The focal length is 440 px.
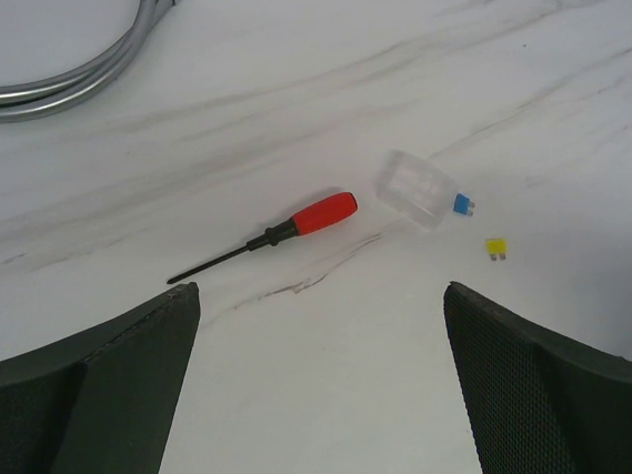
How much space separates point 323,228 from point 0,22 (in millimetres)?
350

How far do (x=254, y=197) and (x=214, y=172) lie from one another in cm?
4.1

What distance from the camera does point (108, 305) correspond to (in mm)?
328

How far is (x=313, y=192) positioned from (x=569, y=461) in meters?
0.335

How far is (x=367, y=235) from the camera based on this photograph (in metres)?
0.384

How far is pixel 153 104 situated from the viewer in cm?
39.3

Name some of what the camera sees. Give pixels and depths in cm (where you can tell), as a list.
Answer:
- yellow fuse [498, 249]: 40.1 cm
- clear square cover [415, 190]
- loose blue fuse [462, 203]: 41.1 cm

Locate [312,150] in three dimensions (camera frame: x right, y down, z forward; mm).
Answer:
(-3, -80, 404)

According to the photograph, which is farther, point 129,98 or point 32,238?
point 129,98

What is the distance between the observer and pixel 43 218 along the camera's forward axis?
343 mm

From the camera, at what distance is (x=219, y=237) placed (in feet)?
1.183

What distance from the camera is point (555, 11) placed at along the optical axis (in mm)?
534

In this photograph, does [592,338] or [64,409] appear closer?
[64,409]

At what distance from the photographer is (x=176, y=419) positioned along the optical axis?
0.309m

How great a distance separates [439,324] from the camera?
0.366 m

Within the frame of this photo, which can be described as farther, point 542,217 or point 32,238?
point 542,217

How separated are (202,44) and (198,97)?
62 millimetres

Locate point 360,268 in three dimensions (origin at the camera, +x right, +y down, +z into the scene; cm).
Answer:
(3.8, 2.7, 37.2)
